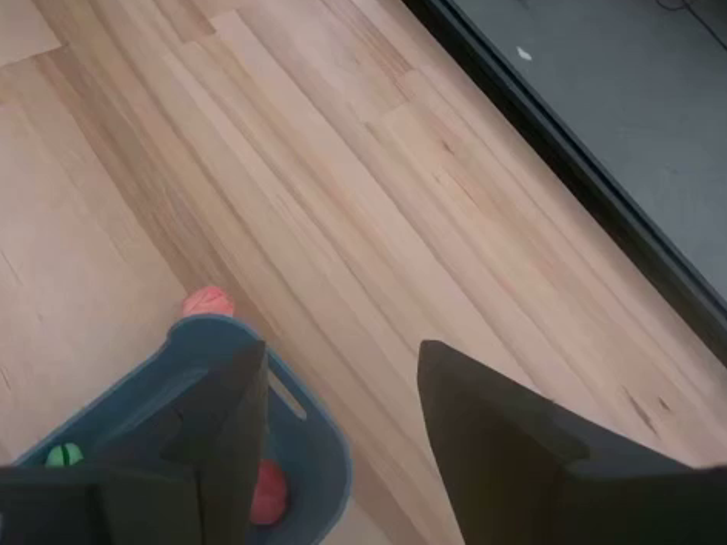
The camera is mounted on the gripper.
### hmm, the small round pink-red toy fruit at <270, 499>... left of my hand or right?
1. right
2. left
2

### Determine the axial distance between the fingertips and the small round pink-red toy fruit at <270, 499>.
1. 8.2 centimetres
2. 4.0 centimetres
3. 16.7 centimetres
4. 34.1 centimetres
1

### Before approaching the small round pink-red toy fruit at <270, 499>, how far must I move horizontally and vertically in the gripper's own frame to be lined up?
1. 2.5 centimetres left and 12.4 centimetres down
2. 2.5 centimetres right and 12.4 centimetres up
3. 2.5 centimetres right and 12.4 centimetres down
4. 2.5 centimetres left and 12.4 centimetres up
1

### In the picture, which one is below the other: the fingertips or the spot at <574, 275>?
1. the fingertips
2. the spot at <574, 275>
1

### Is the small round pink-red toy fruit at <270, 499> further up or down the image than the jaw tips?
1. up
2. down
2

